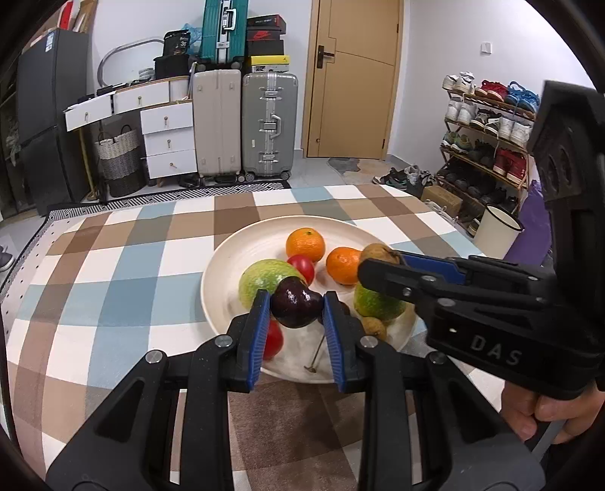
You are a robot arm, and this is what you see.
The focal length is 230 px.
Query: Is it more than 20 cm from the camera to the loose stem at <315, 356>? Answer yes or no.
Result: No
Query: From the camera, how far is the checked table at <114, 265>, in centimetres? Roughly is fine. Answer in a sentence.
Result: The camera is separated from the checked table at <114, 265> by 22 cm.
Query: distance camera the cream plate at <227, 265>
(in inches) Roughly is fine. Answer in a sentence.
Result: Looking through the camera, the cream plate at <227, 265> is about 9 in away.
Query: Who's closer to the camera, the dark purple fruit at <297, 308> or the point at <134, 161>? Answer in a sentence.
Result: Weighing the dark purple fruit at <297, 308> against the point at <134, 161> for camera distance, the nearer is the dark purple fruit at <297, 308>.
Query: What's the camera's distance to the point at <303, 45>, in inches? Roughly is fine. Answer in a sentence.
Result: The point at <303, 45> appears at a camera distance of 56 in.
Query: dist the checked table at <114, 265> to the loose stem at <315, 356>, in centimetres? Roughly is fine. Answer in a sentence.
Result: As the crow flies, the checked table at <114, 265> to the loose stem at <315, 356> is 25 cm.
